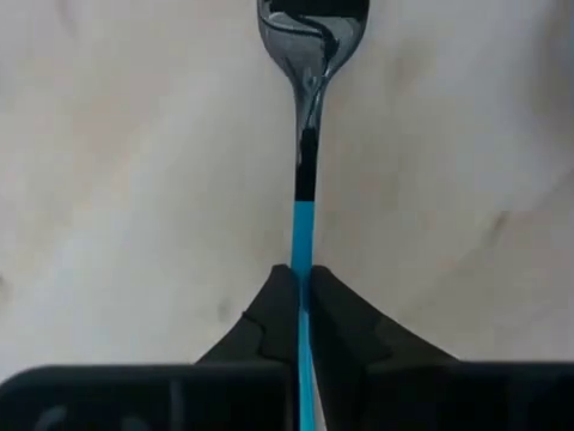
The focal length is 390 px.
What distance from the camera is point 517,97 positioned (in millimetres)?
104

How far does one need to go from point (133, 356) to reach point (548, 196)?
0.443 feet

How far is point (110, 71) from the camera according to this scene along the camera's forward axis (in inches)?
4.41

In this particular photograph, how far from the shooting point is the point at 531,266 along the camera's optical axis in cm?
11.1

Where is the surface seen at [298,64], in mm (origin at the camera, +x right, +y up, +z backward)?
(3, 39, -99)

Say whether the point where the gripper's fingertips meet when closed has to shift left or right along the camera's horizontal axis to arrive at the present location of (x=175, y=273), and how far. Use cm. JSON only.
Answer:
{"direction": "left", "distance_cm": 4.0}

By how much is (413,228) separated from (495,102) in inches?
1.55

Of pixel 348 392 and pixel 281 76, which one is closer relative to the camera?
pixel 348 392

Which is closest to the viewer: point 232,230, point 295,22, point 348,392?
point 348,392

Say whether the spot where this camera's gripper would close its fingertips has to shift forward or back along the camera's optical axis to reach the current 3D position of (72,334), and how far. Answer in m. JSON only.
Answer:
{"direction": "forward", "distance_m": 0.019}

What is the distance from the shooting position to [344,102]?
0.355 feet

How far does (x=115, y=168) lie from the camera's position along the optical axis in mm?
117

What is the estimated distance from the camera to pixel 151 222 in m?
0.119

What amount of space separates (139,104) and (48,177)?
0.128 ft

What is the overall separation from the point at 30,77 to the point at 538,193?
0.152 meters

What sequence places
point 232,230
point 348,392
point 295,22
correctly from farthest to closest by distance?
point 232,230
point 295,22
point 348,392

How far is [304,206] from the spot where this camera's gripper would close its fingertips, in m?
0.023

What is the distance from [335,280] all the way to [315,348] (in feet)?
0.055

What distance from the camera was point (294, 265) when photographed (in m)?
0.115

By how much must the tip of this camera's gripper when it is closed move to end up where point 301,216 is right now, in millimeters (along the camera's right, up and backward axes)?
(0, 20, -4)

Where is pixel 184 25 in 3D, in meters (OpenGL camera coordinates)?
(-0.029, 0.054, -0.108)

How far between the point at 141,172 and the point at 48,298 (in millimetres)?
56

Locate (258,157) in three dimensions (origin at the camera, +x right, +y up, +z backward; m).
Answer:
(-0.008, 0.017, -0.113)

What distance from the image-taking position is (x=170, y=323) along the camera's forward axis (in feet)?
0.408

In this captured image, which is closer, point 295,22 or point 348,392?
point 348,392

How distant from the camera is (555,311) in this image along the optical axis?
0.113 meters
